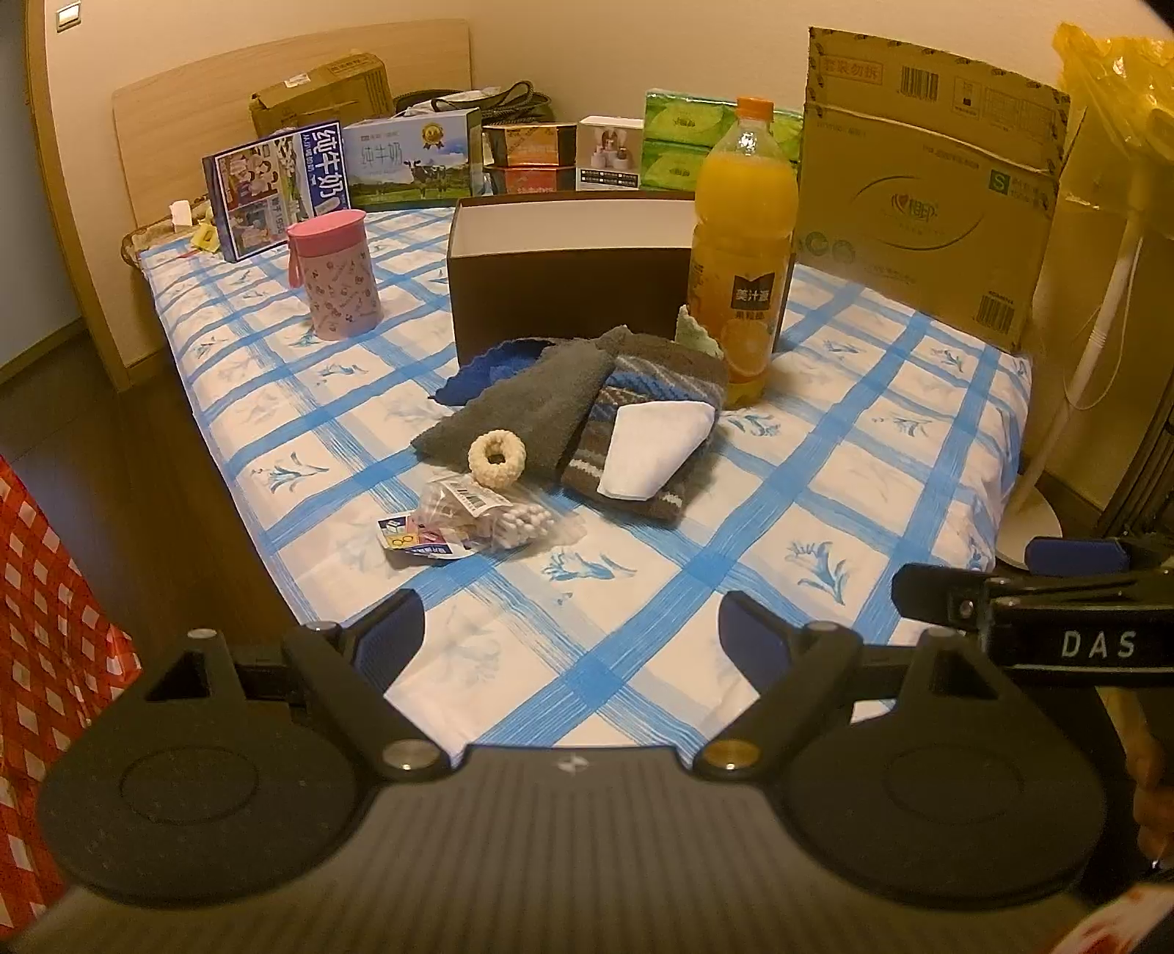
(1) The pink canister should sit in the middle of the final image. Trimming is not allowed, only adding canvas: which side, right or left?
Solution: left
(2) Horizontally speaking, is the striped knit between the pink canister and the left edge of the image?
Solution: no
